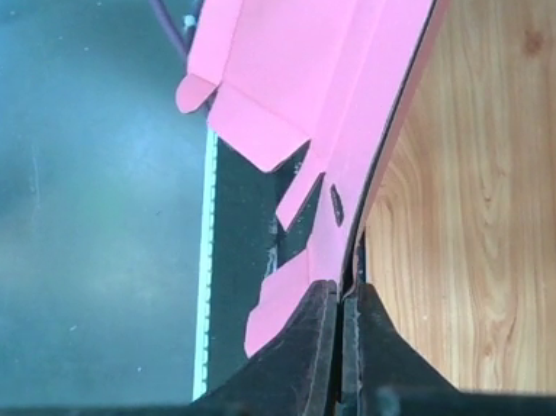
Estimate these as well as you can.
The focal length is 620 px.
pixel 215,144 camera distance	483 millimeters
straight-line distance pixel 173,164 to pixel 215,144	42 millimeters
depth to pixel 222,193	464 millimeters
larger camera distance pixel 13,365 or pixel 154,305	pixel 13,365
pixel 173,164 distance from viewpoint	502 millimeters
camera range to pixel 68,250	545 millimeters
